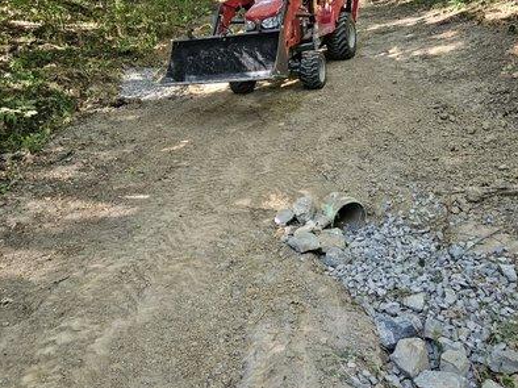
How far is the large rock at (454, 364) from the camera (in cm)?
311.7
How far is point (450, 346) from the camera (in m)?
3.263
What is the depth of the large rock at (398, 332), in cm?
337.3
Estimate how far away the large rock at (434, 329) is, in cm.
337.7
